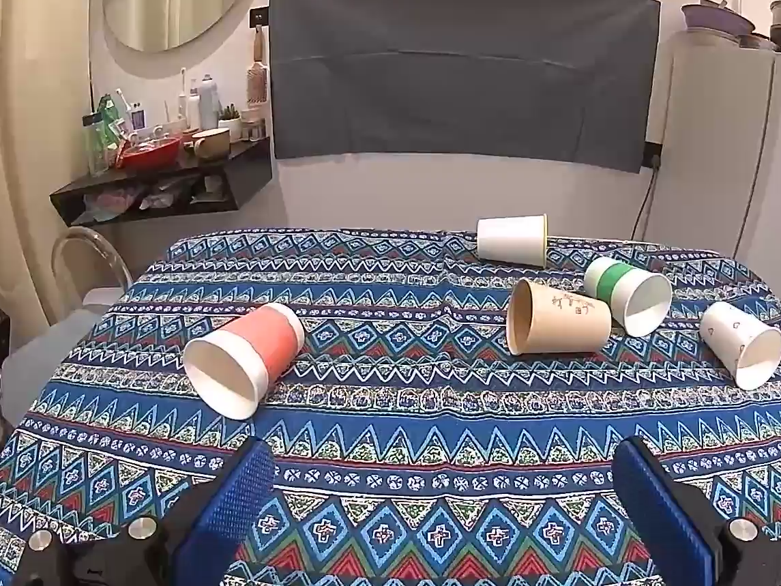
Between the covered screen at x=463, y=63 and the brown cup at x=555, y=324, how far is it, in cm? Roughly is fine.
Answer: Around 99cm.
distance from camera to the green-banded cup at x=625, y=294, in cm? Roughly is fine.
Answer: The green-banded cup at x=625, y=294 sits about 41cm away.
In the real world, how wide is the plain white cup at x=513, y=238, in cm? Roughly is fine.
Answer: Probably around 6cm.
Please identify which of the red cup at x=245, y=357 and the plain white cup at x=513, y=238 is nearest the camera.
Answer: The red cup, by the look of it.
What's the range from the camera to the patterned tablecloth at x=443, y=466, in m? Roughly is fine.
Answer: It's 0.28m away.
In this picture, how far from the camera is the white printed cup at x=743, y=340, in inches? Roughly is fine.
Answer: 13in.
